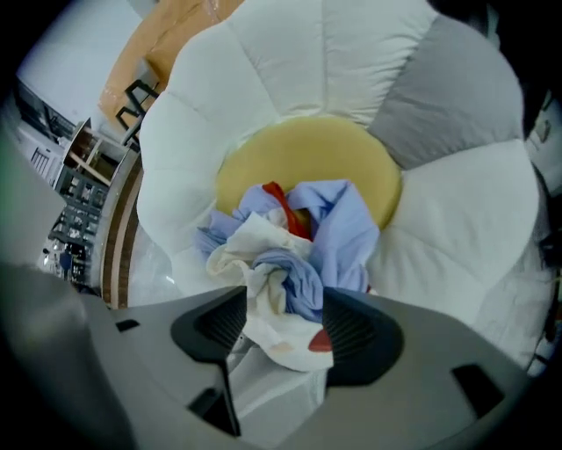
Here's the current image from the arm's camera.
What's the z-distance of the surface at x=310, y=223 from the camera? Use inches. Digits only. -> 6.2
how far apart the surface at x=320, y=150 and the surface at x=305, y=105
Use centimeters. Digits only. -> 13.2
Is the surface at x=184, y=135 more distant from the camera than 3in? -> yep
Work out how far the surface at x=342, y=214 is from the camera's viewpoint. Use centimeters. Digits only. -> 12.9
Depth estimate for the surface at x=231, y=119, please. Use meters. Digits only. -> 0.227
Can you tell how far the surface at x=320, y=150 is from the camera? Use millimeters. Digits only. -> 191
